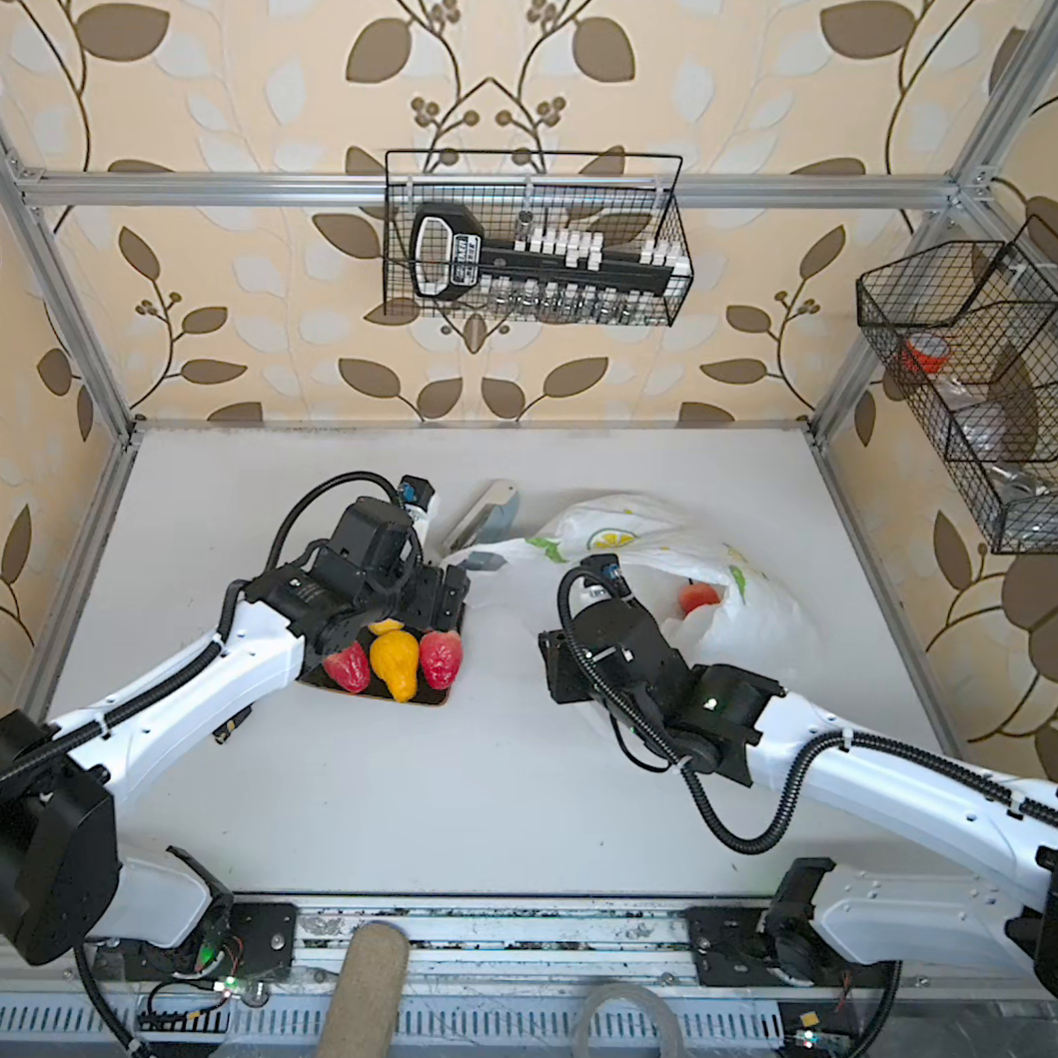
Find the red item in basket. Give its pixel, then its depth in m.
(925, 353), 0.894 m
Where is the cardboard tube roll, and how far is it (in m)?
(358, 1027), 0.679 m
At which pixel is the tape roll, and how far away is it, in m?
(670, 1032), 0.718 m
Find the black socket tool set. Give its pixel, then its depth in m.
(571, 272), 0.841 m
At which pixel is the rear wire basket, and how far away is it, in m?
(453, 250), 0.850 m
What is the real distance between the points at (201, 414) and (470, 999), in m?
0.94
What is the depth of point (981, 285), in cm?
86.6
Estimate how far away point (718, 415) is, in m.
1.25
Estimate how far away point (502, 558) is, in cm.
86.4
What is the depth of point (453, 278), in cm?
88.7
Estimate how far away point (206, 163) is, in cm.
93.4
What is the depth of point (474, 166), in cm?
93.1
